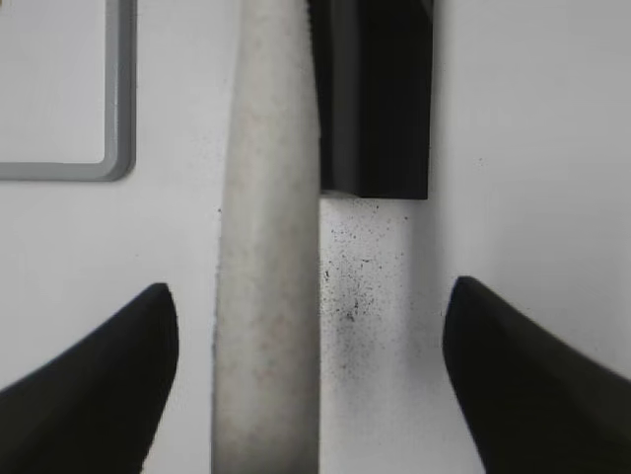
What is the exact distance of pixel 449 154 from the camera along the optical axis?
0.21 metres

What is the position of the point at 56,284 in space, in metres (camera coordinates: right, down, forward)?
(-0.130, 0.033, 0.243)

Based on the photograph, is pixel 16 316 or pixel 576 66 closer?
pixel 576 66

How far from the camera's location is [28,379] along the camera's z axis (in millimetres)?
78

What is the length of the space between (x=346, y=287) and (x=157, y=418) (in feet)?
0.42

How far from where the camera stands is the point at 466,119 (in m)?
0.21

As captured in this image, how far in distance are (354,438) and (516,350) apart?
162 mm

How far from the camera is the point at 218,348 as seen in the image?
3.27 inches

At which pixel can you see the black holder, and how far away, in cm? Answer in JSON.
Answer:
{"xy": [376, 99], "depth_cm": 21.3}

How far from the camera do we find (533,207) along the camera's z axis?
0.692 ft

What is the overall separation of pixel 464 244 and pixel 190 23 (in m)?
0.16

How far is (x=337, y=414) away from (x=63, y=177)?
172 mm

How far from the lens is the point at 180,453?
239 millimetres

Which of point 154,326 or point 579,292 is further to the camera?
point 579,292

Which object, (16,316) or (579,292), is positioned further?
(16,316)

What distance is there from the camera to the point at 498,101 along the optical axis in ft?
0.69

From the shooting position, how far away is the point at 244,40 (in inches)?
3.39

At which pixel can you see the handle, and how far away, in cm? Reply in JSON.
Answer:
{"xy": [268, 246], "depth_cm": 8.1}

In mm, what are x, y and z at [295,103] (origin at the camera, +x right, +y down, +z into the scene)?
(-4, -20, 84)
